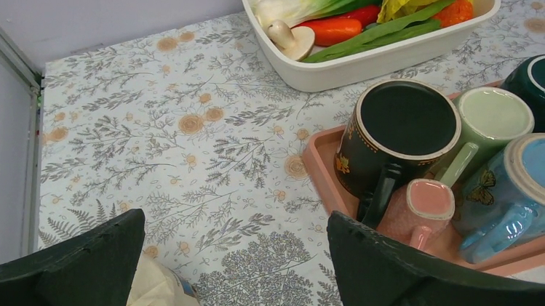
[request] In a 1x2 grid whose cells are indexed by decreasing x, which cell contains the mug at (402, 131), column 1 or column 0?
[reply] Column 0
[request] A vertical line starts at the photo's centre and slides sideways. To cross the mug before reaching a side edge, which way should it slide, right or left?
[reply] Right
